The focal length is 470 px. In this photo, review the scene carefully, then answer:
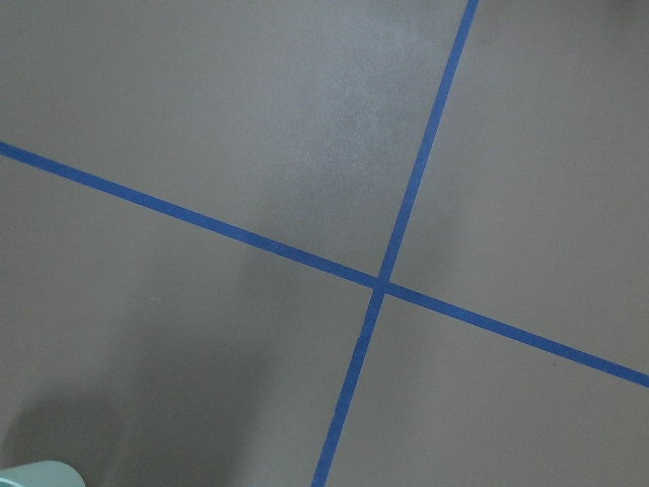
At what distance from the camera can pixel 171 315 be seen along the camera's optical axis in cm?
36.9

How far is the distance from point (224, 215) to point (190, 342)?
4.17 inches

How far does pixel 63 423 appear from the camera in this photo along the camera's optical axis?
1.129 ft

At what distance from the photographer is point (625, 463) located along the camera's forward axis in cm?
38.8

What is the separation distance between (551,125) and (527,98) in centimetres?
3.4

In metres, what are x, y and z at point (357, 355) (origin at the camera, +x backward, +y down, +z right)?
(-0.380, 0.092, 0.027)

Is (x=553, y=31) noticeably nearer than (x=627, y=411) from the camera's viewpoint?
No

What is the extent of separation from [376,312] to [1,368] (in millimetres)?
289

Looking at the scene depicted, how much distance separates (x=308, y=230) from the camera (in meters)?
0.396

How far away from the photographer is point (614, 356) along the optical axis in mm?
405

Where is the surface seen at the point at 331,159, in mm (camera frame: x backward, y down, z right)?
(-412, -72, 6)

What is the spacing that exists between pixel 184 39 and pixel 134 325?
254 millimetres

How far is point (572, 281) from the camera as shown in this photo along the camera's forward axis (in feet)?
1.361

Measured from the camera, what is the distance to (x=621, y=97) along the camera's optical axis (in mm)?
461

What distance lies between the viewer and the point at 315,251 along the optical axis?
1.291 feet

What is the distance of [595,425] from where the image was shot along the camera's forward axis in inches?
15.41

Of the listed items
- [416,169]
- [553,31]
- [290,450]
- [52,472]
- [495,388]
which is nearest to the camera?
[52,472]

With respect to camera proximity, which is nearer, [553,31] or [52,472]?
[52,472]

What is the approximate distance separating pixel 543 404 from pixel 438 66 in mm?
316

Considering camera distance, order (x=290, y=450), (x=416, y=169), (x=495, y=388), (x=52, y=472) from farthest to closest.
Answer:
(x=416, y=169), (x=495, y=388), (x=290, y=450), (x=52, y=472)

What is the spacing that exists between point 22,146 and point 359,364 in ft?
1.077

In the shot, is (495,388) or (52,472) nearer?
(52,472)

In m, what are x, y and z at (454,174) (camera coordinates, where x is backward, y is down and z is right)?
(-0.423, -0.061, 0.118)
